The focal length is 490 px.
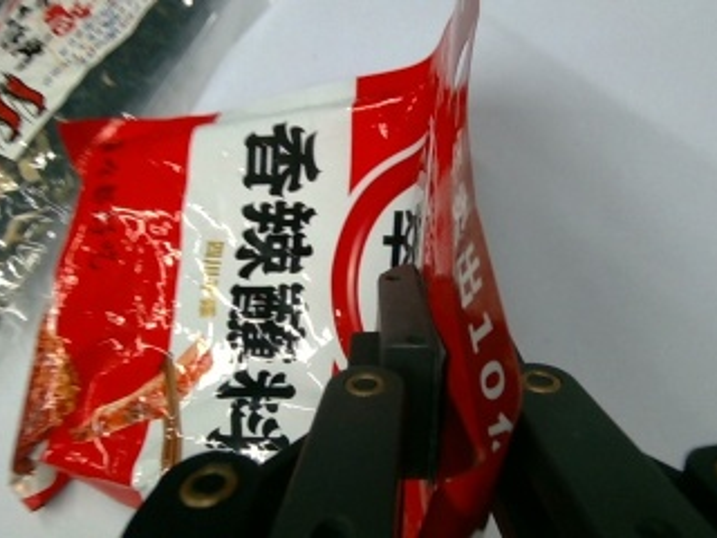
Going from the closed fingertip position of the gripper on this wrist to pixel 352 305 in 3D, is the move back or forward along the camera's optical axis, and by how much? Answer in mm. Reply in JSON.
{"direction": "forward", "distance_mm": 52}

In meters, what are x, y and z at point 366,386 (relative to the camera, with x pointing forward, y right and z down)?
(0.073, 0.001, 0.018)

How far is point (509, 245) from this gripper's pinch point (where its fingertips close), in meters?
0.06

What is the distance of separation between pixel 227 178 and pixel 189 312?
0.170 feet

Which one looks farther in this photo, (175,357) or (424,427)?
(175,357)

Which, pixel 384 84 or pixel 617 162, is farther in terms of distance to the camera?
pixel 384 84

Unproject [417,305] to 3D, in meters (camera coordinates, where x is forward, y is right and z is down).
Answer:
(0.093, 0.012, 0.007)

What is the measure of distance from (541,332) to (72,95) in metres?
0.22

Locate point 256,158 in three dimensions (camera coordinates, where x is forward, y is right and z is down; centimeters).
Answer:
(18.6, -3.8, -4.2)

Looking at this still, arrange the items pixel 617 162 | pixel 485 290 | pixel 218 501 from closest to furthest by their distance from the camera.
pixel 218 501 → pixel 485 290 → pixel 617 162

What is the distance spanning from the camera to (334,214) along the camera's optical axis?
17.9cm

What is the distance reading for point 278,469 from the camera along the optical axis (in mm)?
62

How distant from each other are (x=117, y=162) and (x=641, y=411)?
0.19 meters

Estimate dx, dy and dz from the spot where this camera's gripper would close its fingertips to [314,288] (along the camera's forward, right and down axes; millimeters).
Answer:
(59, -29, 0)

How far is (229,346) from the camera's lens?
16.7 centimetres

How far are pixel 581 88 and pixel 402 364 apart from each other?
0.484 feet

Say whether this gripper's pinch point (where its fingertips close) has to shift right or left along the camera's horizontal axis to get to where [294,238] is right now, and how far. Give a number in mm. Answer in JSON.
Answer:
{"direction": "left", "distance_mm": 37}

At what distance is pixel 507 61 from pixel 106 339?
0.590 feet

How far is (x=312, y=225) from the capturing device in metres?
0.18

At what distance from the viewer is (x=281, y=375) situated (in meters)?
0.16

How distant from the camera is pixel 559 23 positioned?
0.623ft

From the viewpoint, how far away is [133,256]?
0.577 ft

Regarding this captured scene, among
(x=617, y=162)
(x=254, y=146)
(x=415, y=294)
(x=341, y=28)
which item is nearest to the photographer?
(x=415, y=294)

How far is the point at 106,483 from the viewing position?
0.15m

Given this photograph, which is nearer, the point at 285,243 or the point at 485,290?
the point at 485,290

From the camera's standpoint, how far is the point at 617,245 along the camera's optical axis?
15.0 cm

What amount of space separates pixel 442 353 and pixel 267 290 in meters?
0.10
